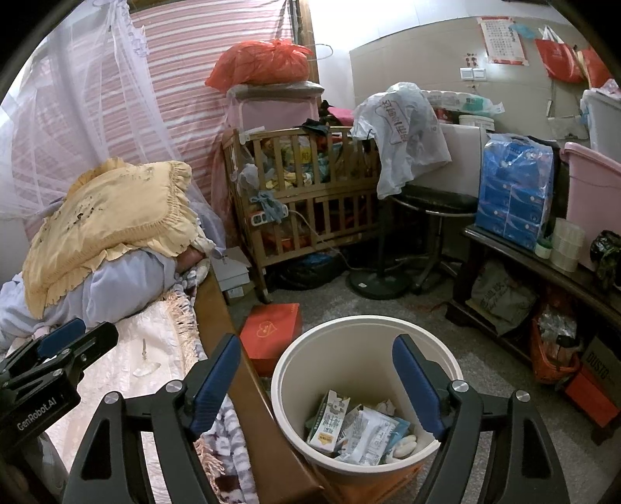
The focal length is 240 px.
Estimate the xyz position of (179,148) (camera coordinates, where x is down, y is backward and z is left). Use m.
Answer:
(-0.829, -1.236, 0.874)

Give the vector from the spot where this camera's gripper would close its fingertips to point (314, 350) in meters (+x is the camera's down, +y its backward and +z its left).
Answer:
(0.088, -0.253, -0.002)

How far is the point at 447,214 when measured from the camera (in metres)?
0.87

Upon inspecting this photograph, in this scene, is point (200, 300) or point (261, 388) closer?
point (261, 388)

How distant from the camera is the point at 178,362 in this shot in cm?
33.6

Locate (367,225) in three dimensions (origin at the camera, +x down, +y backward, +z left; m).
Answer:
(-0.283, -1.329, -0.315)

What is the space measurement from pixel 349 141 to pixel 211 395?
49.12 inches

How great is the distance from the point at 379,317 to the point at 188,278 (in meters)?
0.44

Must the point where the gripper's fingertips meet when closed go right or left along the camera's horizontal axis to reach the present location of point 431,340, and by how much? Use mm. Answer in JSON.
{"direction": "right", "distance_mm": 188}

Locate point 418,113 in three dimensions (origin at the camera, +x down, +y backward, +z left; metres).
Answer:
(-0.648, -0.731, -0.423)

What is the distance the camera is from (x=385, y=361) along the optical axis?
16.62 inches

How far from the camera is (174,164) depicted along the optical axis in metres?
0.62

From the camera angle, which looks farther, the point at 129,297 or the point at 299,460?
the point at 129,297

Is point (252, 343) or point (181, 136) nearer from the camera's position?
point (252, 343)

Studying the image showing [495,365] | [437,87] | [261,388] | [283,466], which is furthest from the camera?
[437,87]

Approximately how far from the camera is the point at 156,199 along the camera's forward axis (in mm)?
483

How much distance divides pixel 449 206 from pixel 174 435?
1.07m

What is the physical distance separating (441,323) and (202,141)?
5.764ft

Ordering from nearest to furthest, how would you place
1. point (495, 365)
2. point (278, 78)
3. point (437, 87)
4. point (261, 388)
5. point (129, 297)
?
point (261, 388)
point (129, 297)
point (495, 365)
point (278, 78)
point (437, 87)

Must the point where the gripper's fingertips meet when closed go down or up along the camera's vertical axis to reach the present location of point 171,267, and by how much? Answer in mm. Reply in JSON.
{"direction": "up", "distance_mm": 54}

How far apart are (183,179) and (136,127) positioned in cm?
36.5

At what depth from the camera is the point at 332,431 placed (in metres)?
0.38

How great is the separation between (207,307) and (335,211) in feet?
2.97

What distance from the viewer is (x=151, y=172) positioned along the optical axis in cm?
52.6

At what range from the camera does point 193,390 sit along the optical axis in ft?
0.24

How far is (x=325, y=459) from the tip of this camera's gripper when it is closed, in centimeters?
17.1

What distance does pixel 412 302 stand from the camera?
111.5cm
